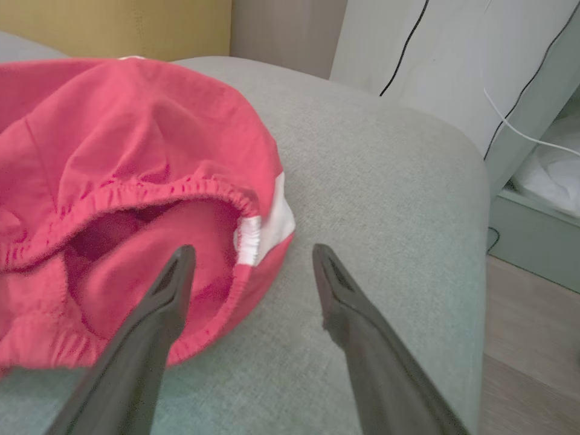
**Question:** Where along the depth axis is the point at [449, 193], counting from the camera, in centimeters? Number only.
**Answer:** 30.6

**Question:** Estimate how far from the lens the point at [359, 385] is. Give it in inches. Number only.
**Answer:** 2.8

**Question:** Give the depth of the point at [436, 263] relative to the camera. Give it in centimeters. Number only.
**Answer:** 22.6

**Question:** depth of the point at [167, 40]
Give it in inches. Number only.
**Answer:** 22.5

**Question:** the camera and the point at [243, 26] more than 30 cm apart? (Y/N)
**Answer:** Y

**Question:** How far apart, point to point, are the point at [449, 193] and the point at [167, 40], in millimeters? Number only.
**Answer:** 583

